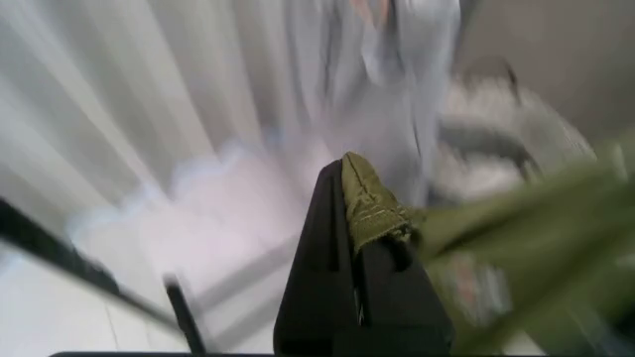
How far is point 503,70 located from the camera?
1400mm

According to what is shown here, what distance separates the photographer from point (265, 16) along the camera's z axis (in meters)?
1.03

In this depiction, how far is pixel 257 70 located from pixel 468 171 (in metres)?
0.78

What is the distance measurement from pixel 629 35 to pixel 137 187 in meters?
1.79

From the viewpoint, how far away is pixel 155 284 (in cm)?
104.9

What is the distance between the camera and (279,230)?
45.46 inches

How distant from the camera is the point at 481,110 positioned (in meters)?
0.99

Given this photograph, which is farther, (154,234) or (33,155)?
(154,234)

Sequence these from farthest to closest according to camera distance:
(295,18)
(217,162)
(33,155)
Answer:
(217,162), (295,18), (33,155)

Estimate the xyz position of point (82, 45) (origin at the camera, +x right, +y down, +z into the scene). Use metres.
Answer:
(-0.581, -0.338, 0.797)

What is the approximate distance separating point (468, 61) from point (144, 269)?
162.5 cm

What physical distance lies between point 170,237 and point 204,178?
271 mm

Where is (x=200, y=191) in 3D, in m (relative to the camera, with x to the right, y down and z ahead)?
(-0.444, 0.048, 1.259)

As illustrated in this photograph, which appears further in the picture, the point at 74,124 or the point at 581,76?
the point at 581,76

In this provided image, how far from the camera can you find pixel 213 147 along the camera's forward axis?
1272 mm

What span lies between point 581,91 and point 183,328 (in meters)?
1.60

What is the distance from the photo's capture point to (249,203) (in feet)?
4.01

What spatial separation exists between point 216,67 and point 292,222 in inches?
23.28

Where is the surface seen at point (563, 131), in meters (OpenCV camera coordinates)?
(0.662, -0.129, 0.848)

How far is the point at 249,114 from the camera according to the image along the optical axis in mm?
1217

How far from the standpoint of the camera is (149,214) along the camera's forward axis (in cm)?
120.2

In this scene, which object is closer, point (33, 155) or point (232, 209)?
point (33, 155)

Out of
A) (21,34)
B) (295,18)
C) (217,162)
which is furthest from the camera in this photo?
(217,162)
